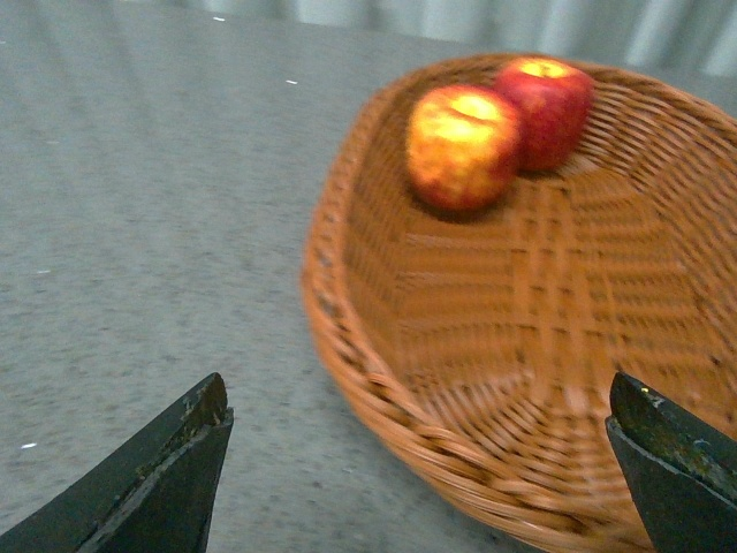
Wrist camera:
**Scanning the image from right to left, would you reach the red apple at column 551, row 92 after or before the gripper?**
before

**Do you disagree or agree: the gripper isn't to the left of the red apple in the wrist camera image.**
disagree

